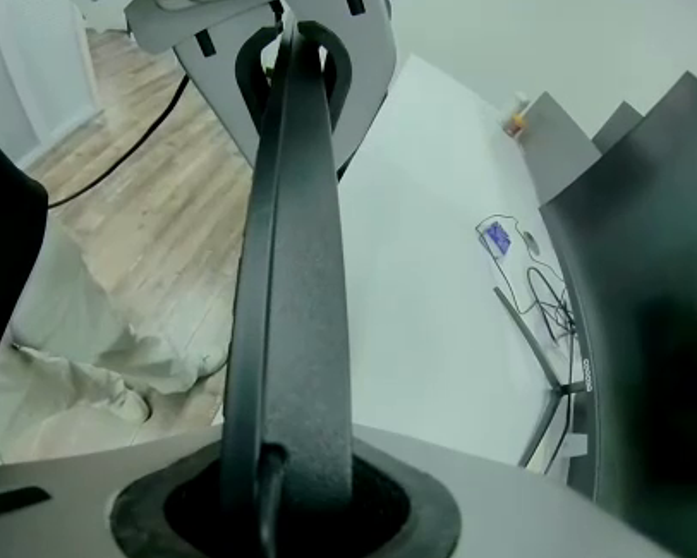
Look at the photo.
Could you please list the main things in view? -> In view are a dark gripper, a white table, a curved monitor on a stand, some cables, a small blue-purple item, a small orange and white container, and a wood-look floor with pale crumpled material on it.
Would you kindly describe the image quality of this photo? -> Somewhat soft, with a greenish tint.
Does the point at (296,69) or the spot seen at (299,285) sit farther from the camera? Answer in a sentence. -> Of the point at (296,69) and the spot seen at (299,285), the camera is farther from the point at (296,69).
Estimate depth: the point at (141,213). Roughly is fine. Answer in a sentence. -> The estimated depth of the point at (141,213) from the camera is 97 cm.
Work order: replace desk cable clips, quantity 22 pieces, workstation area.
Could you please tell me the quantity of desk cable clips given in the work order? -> The work order gives a quantity of 22 pieces.
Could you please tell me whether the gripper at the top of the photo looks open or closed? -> It looks closed.
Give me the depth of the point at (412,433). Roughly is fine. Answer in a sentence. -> From where the picture was taken, the point at (412,433) is about 27 cm away.
